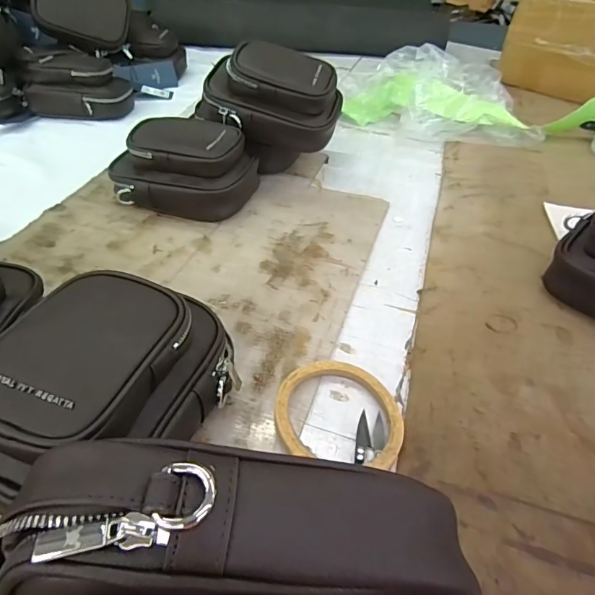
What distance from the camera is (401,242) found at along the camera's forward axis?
53.1cm

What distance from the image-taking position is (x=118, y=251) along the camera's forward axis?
1.563ft

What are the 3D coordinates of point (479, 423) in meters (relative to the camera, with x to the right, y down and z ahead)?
(0.133, 0.092, 0.332)

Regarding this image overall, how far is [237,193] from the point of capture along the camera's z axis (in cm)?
52.4

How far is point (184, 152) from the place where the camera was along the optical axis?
0.495 metres

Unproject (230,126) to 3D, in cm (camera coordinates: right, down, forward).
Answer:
(-8.4, -21.4, 54.3)

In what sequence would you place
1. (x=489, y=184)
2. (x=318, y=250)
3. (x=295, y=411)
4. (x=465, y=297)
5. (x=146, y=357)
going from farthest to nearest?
(x=489, y=184)
(x=318, y=250)
(x=465, y=297)
(x=295, y=411)
(x=146, y=357)

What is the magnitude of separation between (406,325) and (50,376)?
0.304 meters

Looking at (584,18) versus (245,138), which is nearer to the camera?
(245,138)

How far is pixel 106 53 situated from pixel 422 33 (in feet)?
2.505

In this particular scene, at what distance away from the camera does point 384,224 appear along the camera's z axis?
55.4cm

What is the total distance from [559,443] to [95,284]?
34.5 cm

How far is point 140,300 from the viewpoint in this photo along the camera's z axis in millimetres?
299

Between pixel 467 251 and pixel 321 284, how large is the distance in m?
0.180

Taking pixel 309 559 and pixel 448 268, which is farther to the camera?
pixel 448 268

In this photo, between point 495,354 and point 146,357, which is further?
point 495,354

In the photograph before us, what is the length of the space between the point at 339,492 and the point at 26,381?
17.7 centimetres

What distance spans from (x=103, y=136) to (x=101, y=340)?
58.0 cm

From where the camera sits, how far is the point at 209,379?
11.96 inches

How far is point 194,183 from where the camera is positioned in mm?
505

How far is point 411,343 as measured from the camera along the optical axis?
0.408 meters

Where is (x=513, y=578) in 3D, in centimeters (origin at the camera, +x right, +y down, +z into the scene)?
(12.0, 15.7, 25.7)

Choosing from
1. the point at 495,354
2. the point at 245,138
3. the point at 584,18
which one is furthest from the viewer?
the point at 584,18
